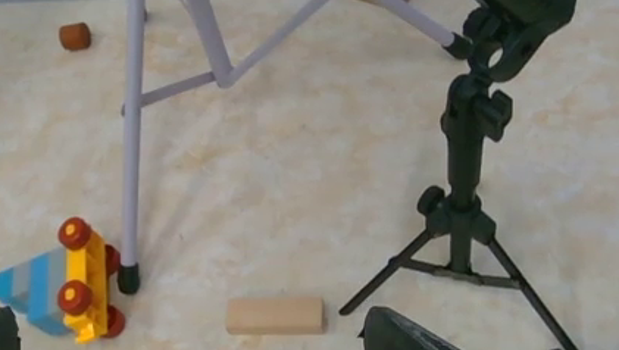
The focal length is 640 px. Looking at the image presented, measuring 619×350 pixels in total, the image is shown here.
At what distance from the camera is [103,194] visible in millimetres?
611

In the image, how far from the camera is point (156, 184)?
60.7cm

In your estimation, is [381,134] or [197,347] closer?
[197,347]

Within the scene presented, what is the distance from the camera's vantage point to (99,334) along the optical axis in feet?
1.583

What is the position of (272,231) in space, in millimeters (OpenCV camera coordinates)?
(-33, 49, 552)

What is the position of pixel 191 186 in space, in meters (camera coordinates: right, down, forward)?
(-0.113, 0.011, 0.600)

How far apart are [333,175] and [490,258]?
151 mm

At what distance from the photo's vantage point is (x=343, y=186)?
1.870ft

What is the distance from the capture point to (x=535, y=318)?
1.540 feet

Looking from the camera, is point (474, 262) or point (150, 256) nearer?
point (474, 262)

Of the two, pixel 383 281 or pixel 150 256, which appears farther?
pixel 150 256

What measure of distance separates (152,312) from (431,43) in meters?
0.376

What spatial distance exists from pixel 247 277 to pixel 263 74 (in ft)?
0.798

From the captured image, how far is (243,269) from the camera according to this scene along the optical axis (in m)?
0.532

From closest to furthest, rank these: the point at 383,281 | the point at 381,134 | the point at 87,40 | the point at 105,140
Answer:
the point at 383,281 → the point at 381,134 → the point at 105,140 → the point at 87,40

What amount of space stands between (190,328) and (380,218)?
0.181m

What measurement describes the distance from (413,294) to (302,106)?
23.1 cm

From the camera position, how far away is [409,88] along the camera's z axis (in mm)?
630

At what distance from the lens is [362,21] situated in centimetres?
70.2

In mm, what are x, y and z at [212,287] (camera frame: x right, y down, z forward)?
(-82, 95, 525)

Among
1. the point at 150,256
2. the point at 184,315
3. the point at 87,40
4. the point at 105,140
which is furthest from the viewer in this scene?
the point at 87,40

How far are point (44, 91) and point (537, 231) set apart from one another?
0.551 metres

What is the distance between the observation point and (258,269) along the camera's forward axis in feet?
1.736
